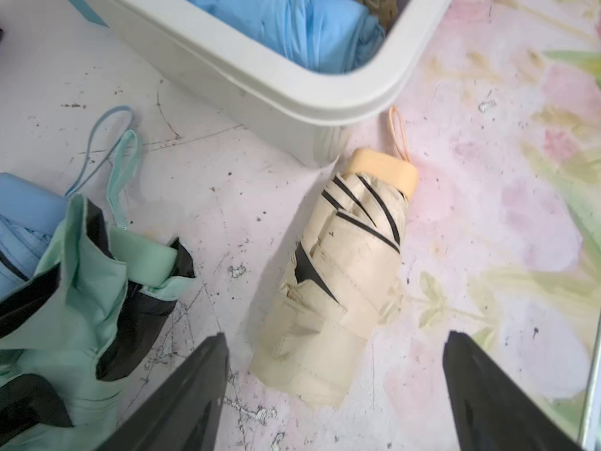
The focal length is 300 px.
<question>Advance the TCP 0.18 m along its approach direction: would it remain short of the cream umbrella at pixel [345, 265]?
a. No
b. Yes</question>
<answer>a</answer>
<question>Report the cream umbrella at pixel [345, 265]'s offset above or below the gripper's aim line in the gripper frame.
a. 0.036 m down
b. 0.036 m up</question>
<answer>a</answer>
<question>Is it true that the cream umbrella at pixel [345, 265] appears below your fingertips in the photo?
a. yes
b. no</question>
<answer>b</answer>
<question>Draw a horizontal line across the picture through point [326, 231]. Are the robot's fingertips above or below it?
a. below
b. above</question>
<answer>a</answer>
